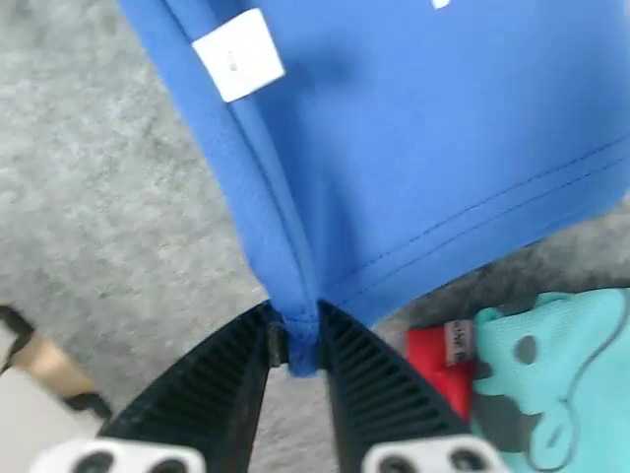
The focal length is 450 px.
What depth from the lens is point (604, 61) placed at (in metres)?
0.149

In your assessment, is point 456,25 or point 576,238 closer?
point 456,25

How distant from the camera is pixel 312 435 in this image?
0.225m

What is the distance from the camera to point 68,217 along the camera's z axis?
171 millimetres

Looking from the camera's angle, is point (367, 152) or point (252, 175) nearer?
point (252, 175)

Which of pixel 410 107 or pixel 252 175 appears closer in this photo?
pixel 252 175

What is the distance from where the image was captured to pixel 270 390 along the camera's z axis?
21.1 centimetres

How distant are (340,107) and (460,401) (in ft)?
0.371

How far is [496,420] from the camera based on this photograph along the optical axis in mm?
156

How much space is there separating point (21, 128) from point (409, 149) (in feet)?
0.445

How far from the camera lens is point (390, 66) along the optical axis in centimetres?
14.4

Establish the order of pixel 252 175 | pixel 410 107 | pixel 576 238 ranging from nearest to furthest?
pixel 252 175 → pixel 410 107 → pixel 576 238

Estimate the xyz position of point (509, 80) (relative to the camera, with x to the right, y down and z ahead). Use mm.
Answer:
(66, -51, 149)

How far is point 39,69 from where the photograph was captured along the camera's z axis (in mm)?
149

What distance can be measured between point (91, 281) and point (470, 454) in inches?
6.26

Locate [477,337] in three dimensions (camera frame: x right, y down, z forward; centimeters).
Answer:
(6.0, 3.7, 16.1)

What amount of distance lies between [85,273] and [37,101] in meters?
0.067

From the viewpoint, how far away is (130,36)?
0.147 m

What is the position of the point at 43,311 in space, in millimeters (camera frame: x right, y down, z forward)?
(-111, 32, 186)

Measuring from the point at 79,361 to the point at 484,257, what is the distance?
0.575 ft

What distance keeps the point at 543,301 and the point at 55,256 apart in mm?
187

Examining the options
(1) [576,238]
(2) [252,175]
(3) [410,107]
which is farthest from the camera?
(1) [576,238]

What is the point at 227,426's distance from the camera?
3.33 inches
